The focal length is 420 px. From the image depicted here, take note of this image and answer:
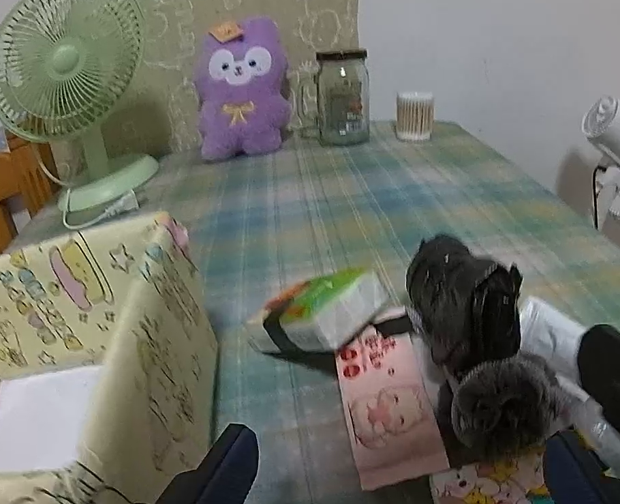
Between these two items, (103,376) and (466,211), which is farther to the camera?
(466,211)

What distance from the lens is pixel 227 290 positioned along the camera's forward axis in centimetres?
32.0

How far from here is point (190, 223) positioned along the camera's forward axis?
435 millimetres

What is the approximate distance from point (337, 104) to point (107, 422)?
0.546m

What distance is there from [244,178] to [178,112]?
250 millimetres

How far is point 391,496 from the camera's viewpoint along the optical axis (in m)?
0.163

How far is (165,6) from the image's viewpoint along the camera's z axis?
57.4 centimetres

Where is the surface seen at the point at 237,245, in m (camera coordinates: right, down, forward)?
(-0.066, -0.007, 0.379)

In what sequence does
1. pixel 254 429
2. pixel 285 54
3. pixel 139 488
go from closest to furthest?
pixel 139 488
pixel 254 429
pixel 285 54

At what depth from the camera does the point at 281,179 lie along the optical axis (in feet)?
1.676

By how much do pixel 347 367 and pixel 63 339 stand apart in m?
0.181

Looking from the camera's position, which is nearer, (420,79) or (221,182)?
(221,182)

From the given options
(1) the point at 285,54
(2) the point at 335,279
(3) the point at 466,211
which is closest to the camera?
(2) the point at 335,279

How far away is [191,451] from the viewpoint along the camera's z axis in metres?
0.160

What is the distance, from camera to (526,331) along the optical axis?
194mm

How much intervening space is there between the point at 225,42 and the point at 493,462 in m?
0.627

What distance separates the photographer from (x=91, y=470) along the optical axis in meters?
0.088

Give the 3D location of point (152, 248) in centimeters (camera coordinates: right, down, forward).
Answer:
(-7.2, -0.3, 18.1)

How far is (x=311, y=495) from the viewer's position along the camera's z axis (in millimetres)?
170

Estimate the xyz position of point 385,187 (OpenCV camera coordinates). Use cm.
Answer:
(8.1, -7.1, 45.5)

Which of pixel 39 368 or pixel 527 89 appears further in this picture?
pixel 527 89

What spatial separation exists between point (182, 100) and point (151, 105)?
2.21 inches
